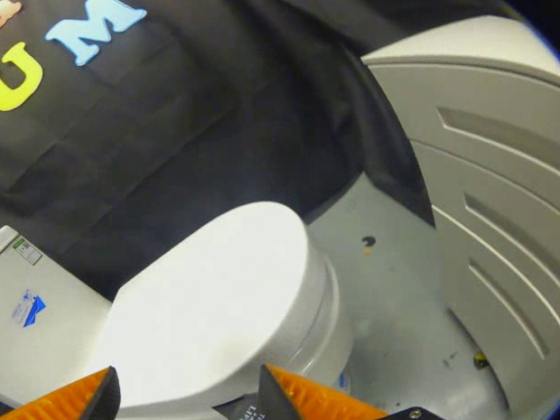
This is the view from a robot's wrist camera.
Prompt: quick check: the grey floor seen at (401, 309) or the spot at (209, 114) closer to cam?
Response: grey floor seen at (401, 309)

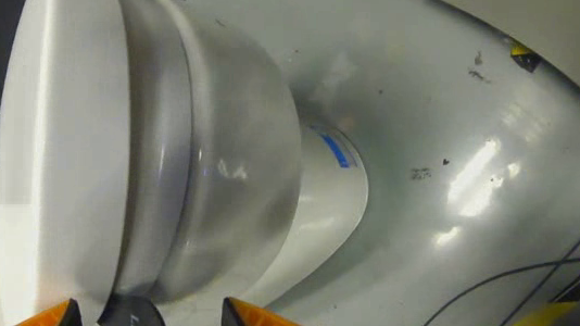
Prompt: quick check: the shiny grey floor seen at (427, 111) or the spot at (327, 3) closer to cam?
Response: shiny grey floor seen at (427, 111)

